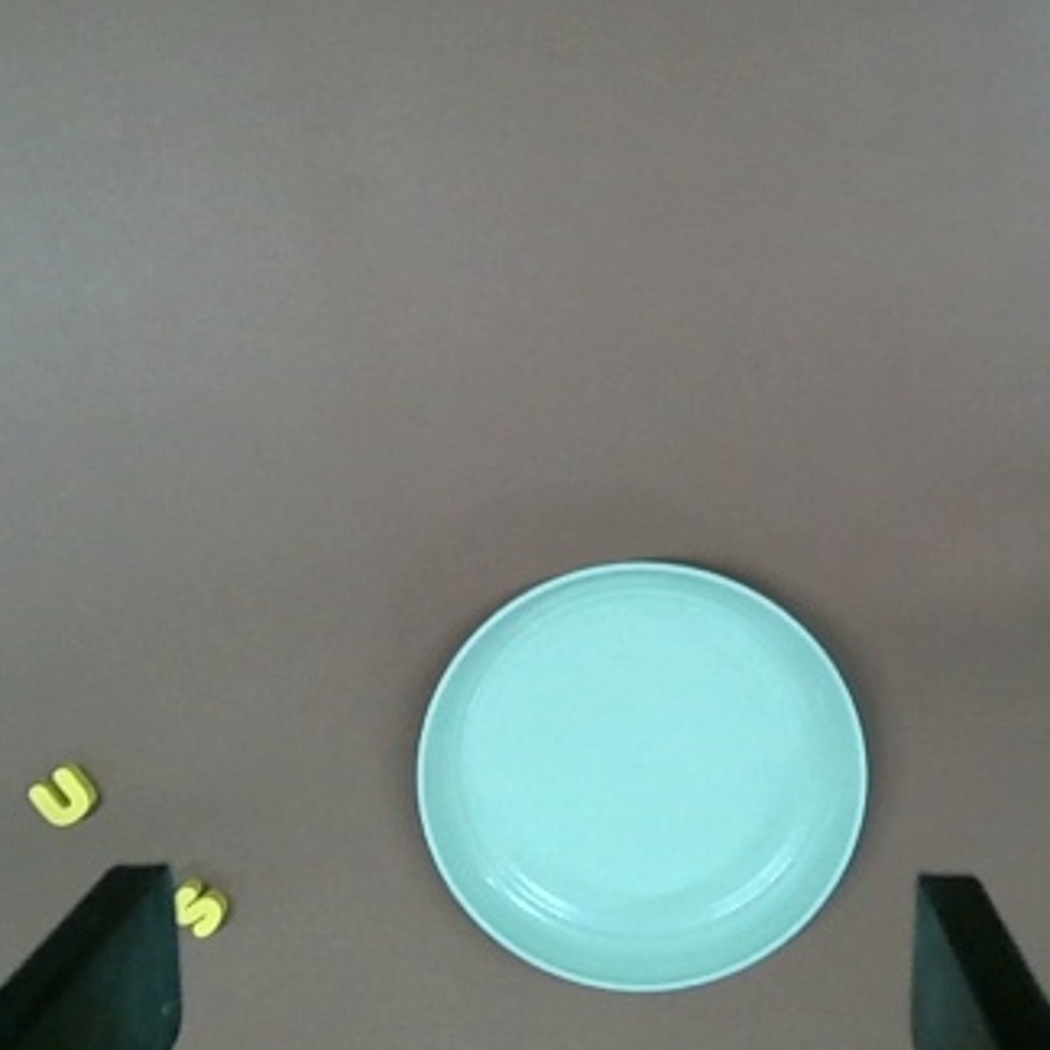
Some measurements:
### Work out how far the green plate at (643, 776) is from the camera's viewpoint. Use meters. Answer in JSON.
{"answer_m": 0.572}

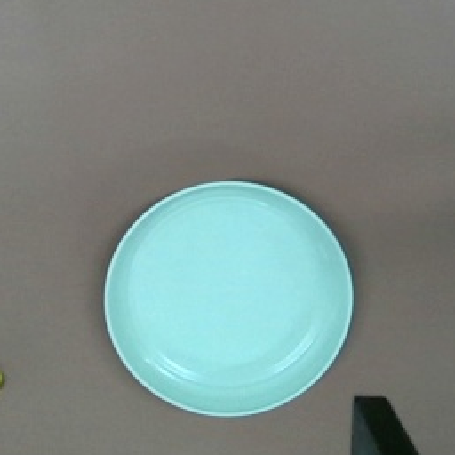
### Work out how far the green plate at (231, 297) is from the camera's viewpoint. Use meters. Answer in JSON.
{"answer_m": 0.569}

